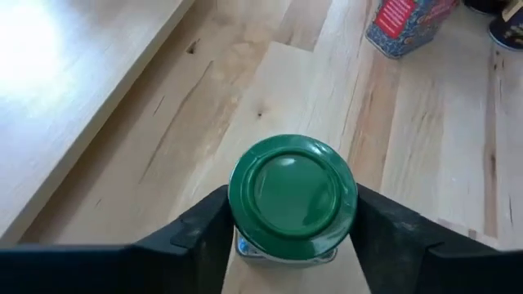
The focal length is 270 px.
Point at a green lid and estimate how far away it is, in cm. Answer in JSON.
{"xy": [292, 193], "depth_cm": 8.8}
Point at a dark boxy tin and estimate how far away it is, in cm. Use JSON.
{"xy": [505, 28], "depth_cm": 26.9}
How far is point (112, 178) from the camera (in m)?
0.20
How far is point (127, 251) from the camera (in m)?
0.04
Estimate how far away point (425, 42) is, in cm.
27.3
